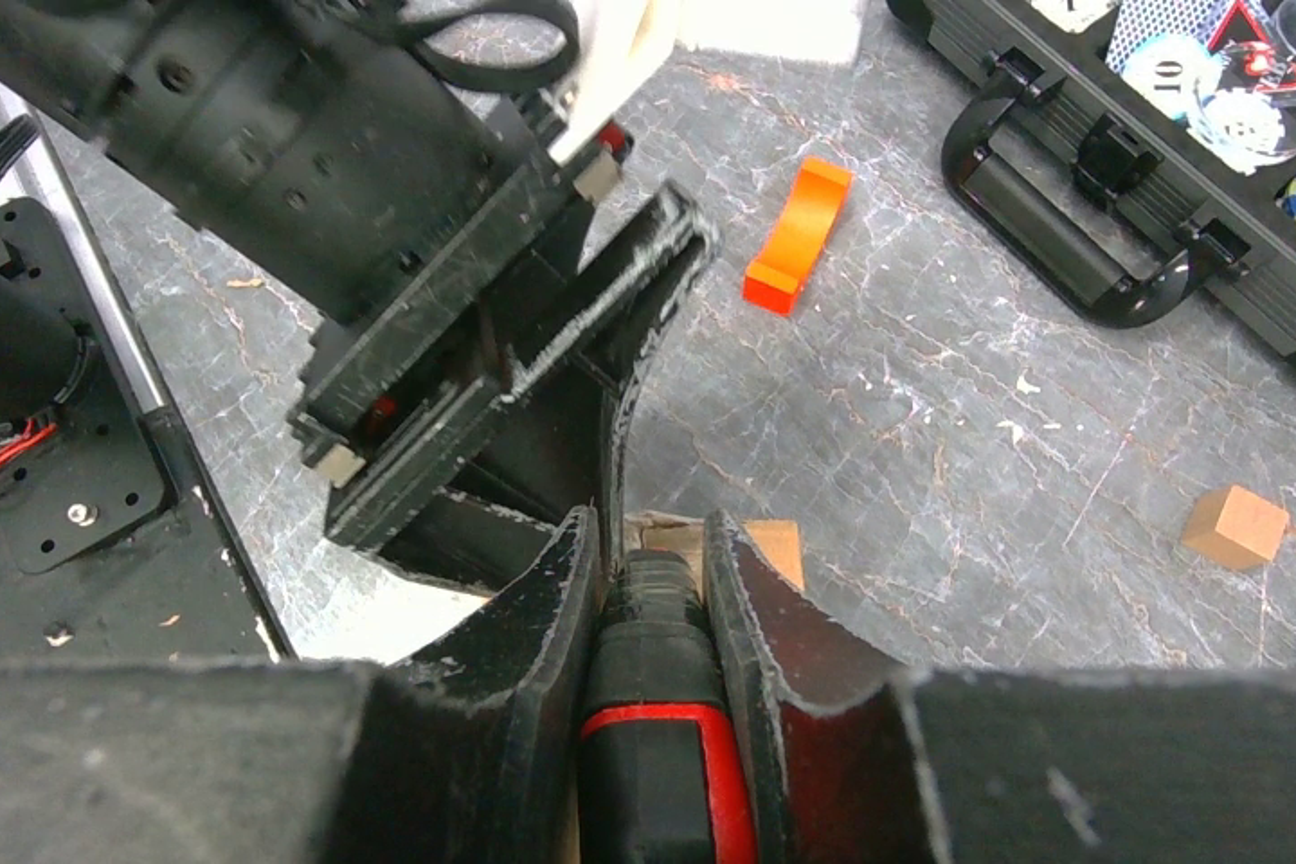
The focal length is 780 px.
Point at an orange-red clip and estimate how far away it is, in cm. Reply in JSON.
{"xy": [782, 269], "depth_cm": 38.2}
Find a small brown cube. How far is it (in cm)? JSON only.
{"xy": [1237, 526], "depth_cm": 32.6}
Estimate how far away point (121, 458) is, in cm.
36.0
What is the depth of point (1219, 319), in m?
0.383
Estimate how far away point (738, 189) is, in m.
0.411
